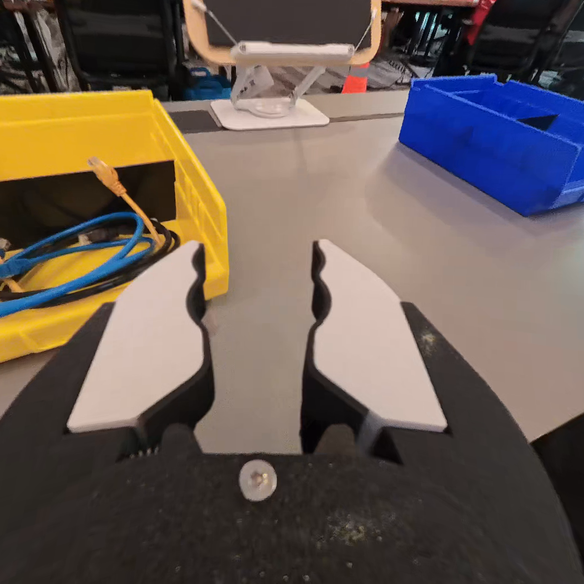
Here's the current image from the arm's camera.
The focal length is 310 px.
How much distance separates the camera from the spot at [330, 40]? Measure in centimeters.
The camera is 48.5 centimeters from the spot at [330, 40].
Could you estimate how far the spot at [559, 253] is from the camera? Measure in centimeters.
Approximately 39.9 centimeters.
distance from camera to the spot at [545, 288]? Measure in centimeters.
Roughly 35.4 centimeters.
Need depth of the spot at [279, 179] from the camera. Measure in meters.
Roughly 0.443 meters from the viewpoint.
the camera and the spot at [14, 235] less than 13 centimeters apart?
no
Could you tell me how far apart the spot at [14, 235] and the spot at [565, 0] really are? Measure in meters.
My estimate is 3.495 meters.
